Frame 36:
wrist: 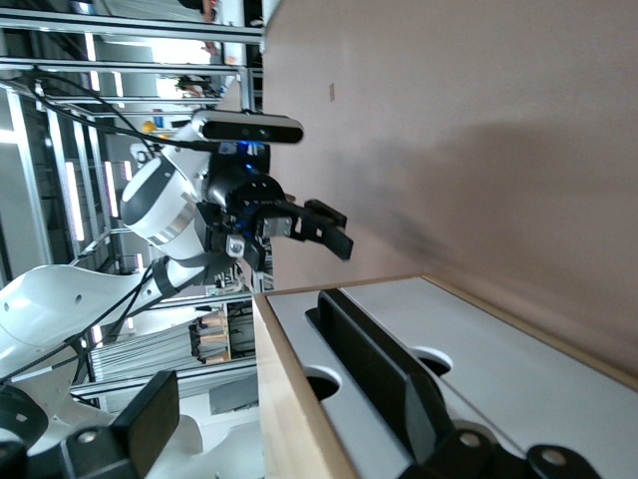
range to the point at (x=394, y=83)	48.4 centimetres
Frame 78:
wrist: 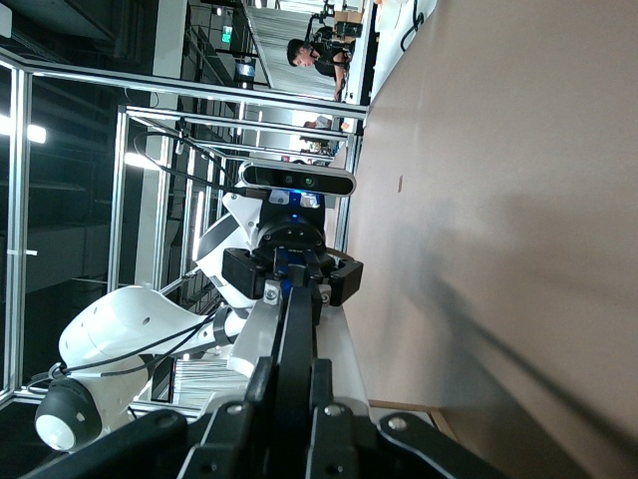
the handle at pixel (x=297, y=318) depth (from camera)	18.7 centimetres
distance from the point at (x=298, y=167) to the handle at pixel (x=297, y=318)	16.3 centimetres
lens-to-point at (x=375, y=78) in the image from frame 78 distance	118.3 centimetres
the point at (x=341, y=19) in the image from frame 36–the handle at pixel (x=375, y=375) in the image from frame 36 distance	59.0 centimetres
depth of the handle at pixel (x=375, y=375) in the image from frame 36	21.6 centimetres
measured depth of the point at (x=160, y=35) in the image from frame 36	114.4 centimetres
